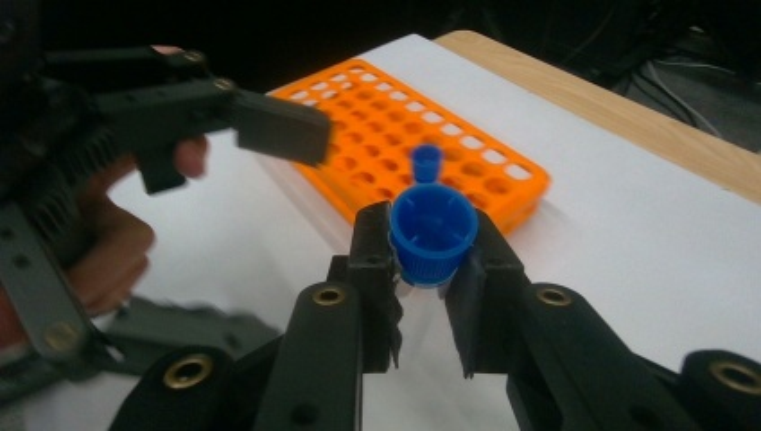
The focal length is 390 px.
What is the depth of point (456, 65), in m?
0.474
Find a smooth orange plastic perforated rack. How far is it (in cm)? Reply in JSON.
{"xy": [386, 119], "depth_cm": 33.0}
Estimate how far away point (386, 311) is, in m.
0.076
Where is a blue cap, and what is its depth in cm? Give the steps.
Pixel: (435, 219)
Edge pixels: (393, 204), (474, 235)
Apparent size = √((474 - 393)² + (235 - 204)²) = 87 px
Physical size ≈ 1.8 cm
Distance from the camera = focal length × physical size / apparent size = 390 × 1.8 / 87 = 8.1 cm
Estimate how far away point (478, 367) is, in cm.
8.2
